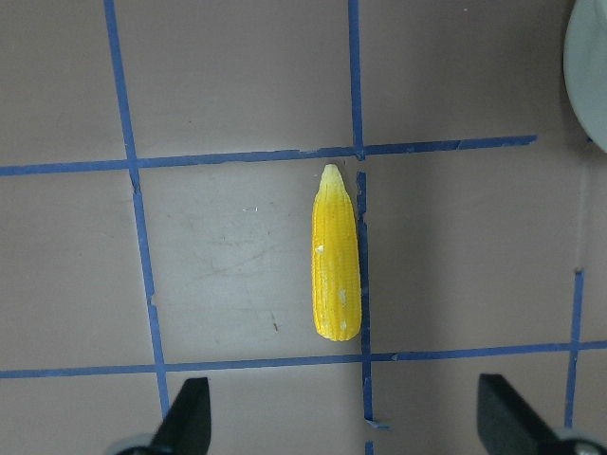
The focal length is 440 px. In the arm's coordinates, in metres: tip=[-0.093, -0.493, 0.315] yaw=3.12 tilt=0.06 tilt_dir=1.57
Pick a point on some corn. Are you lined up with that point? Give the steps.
Corn: at (337, 257)
Where the gripper would land: (320, 240)
Gap right in the picture ~ 0.016 m
Gap up in the picture ~ -0.018 m
Picture right, in the arm's axes = (cos(yaw), sin(yaw)) = (cos(3.12), sin(3.12)) = (-1.000, 0.022)
Picture up, in the arm's axes = (-sin(yaw), cos(yaw)) = (-0.022, -1.000)
Move = gap right * picture right + gap up * picture up = 0.016 * (-1.000, 0.022) + (-0.018) * (-0.022, -1.000) = (-0.016, 0.018) m
New position = tip + move = (-0.093, -0.493) + (-0.016, 0.018) = (-0.109, -0.475) m
Distance to move = sqrt((-0.016)**2 + 0.018**2) = 0.024 m
Lined up (within 0.02 m)? 0.024 >= 0.02, so no
